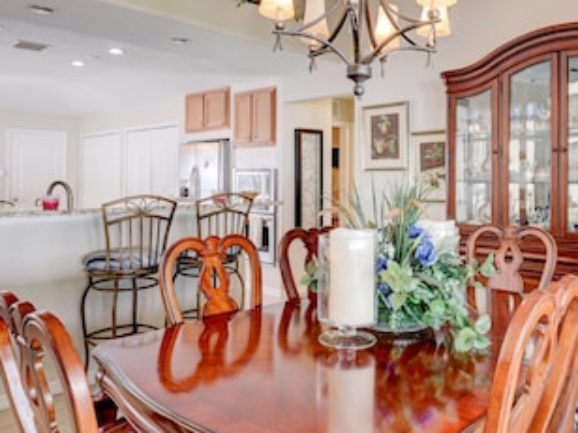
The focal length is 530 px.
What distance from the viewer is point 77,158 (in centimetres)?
943

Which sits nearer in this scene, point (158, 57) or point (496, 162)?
point (496, 162)

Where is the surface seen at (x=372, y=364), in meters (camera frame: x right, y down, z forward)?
(0.23, 0.41, 1.51)

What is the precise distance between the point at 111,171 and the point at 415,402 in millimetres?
8138

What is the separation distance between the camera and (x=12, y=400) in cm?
114

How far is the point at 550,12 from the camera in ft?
11.3

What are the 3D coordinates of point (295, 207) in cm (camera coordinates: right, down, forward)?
(8, -11, 564)

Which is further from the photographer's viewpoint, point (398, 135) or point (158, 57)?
point (158, 57)

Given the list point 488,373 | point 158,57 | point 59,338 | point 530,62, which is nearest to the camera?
point 59,338

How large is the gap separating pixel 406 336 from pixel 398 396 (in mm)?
489

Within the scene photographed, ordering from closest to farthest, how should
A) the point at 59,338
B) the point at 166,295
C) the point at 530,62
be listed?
1. the point at 59,338
2. the point at 166,295
3. the point at 530,62

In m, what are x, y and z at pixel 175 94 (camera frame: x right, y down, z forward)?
(-1.51, -1.65, 7.12)

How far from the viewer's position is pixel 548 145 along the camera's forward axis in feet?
10.5

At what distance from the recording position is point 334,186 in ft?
19.4

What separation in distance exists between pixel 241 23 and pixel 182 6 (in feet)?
1.64

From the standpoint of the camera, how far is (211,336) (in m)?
1.78

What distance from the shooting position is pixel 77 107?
8661mm

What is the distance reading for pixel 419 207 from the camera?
1.74 metres

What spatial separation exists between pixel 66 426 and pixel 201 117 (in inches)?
180

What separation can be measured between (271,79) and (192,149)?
5.43 feet

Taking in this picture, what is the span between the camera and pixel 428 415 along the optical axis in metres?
1.19

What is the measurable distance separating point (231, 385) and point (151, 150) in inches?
267

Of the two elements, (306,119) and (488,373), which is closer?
(488,373)
